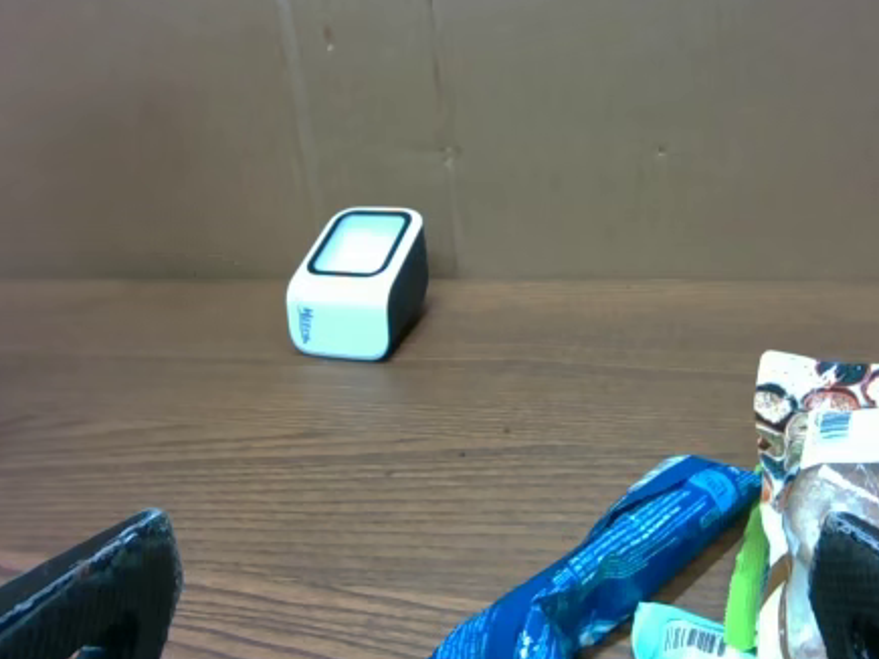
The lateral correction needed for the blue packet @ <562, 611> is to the right.
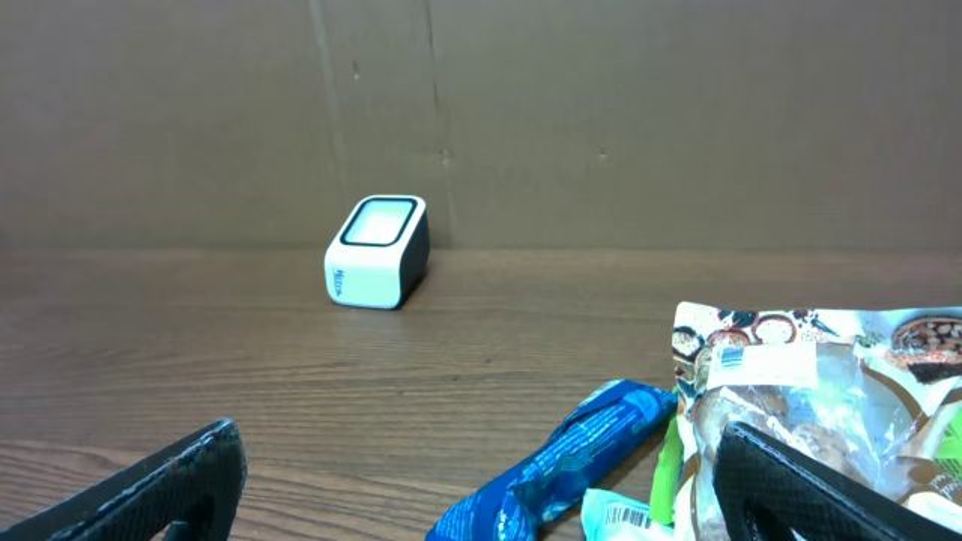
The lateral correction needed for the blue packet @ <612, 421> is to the right.
